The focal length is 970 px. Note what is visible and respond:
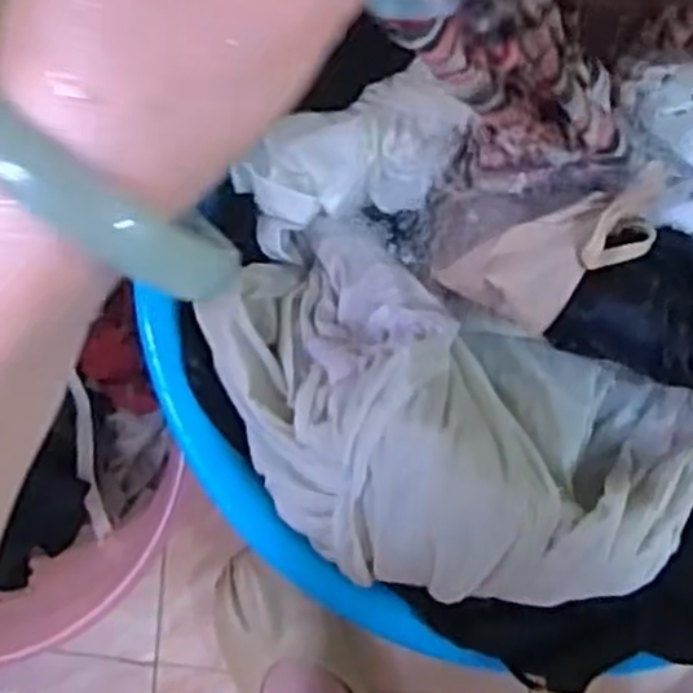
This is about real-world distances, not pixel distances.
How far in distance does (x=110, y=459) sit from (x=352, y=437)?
273mm

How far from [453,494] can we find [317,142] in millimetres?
233

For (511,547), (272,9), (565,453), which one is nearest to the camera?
(272,9)

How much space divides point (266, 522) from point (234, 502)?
2.3 cm

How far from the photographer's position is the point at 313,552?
0.586 metres

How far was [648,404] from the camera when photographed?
0.574 meters

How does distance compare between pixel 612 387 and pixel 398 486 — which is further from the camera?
pixel 612 387

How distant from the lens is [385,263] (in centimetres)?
59.4

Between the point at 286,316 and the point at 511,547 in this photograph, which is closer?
the point at 511,547

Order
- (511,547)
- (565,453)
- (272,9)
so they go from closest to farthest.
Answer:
(272,9) → (511,547) → (565,453)

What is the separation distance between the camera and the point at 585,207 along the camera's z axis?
551 millimetres

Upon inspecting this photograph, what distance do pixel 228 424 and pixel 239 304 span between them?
0.079m

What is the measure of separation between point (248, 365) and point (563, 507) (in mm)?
194

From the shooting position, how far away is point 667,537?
0.506 m

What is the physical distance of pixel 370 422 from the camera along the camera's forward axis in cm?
52.0

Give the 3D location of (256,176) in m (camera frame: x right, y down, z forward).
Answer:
(-0.056, -0.106, 0.607)

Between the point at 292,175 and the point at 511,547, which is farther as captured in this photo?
the point at 292,175

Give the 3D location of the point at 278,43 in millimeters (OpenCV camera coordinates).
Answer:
(-12, -54, 173)

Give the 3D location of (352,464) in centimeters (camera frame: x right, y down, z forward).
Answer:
(0.3, 6.3, 51.8)

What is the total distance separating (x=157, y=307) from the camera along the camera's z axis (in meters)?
0.583

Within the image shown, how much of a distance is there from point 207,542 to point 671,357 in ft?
1.296

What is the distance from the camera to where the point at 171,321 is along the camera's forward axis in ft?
1.919

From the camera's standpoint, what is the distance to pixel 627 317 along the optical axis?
539 mm
